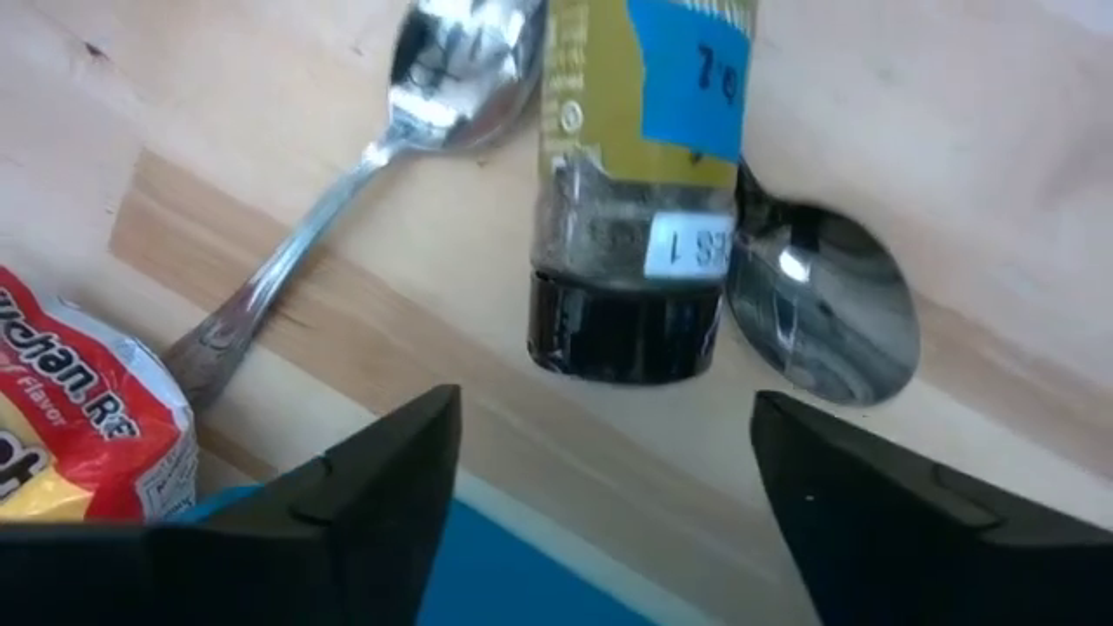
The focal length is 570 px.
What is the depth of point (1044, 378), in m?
0.142
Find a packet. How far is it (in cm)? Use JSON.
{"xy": [98, 437], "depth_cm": 14.6}
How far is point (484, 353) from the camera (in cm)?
16.6
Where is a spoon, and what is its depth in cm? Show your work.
Position in the image: (818, 289)
Edges: (778, 370), (852, 221)
Span in the image = √((852 − 778)² + (370 − 221)²) = 166 px
True span ≈ 4.3 cm
Distance from the camera = focal length × true span / span in the image = 570 × 4.3 / 166 = 14.8 cm
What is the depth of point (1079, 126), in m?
0.132
